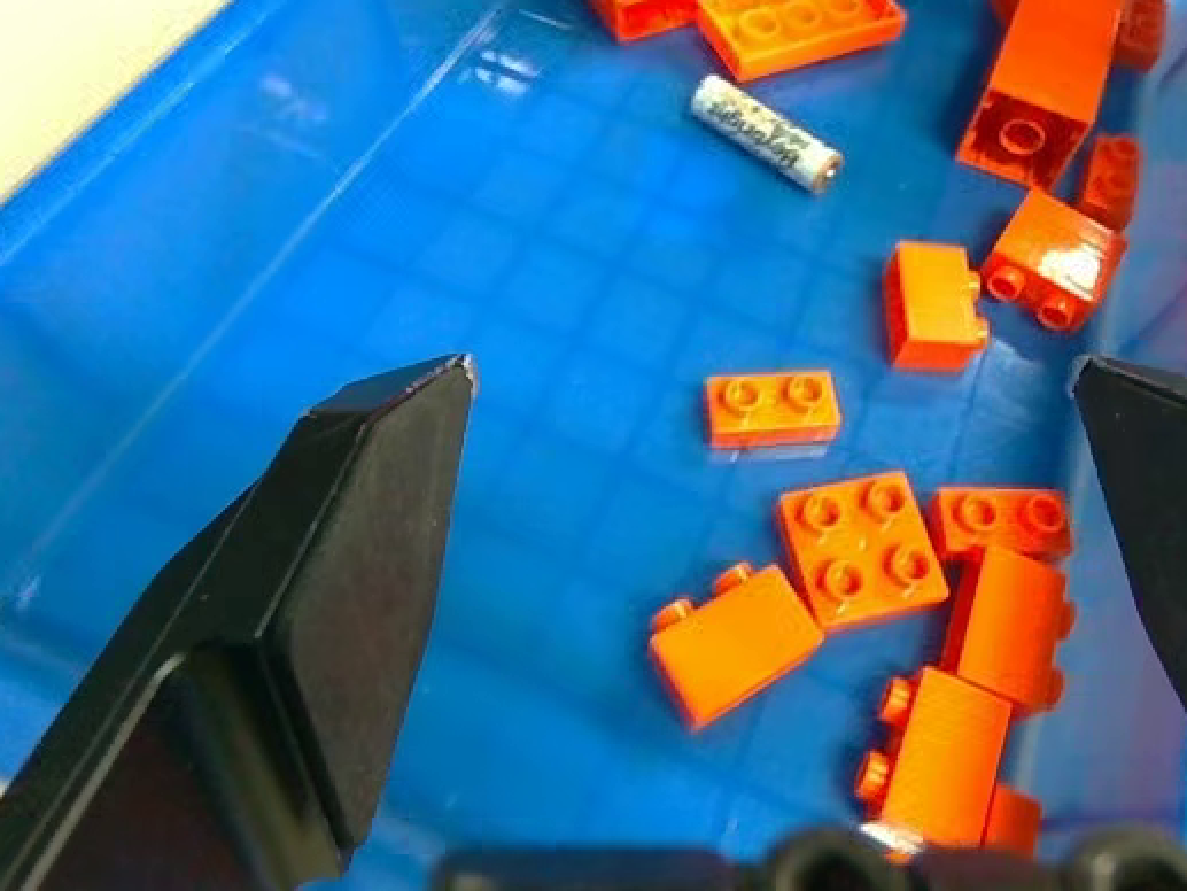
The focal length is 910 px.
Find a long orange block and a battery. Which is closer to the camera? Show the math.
Long orange block: pixel (818, 17), depth ≈ 27.3 cm
Battery: pixel (761, 132), depth ≈ 24.7 cm
Comparison: 24.7 < 27.3
Closer to the camera: battery
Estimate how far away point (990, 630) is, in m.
0.17
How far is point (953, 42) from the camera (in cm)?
29.0
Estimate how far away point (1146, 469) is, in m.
0.09
